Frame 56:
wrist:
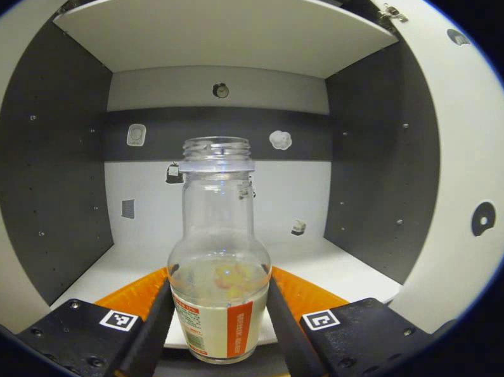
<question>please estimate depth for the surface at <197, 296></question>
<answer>9.0cm</answer>
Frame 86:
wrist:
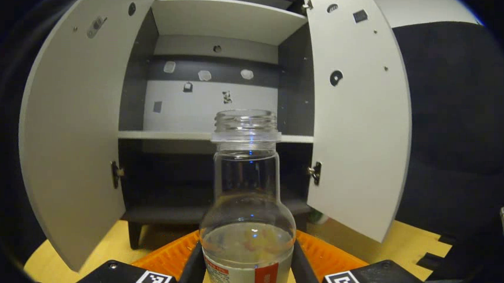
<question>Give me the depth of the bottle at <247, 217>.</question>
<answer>9.3cm</answer>
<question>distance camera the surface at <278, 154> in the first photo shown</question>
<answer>38.7cm</answer>
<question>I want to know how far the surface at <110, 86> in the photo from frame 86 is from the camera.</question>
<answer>24.9cm</answer>
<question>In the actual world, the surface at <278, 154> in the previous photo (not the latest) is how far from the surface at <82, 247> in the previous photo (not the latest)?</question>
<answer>39.7cm</answer>
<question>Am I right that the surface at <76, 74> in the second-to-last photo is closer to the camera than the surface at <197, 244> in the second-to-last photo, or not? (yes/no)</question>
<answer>No</answer>
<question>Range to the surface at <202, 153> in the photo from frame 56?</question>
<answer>9.5cm</answer>
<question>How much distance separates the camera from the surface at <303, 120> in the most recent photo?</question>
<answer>51.3cm</answer>
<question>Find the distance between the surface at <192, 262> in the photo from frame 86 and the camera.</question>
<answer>8.8cm</answer>
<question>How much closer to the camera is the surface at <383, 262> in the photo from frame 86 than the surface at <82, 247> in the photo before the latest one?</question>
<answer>15.6cm</answer>
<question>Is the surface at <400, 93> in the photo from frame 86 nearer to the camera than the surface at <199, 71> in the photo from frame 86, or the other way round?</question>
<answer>The surface at <400, 93> in the photo from frame 86</answer>
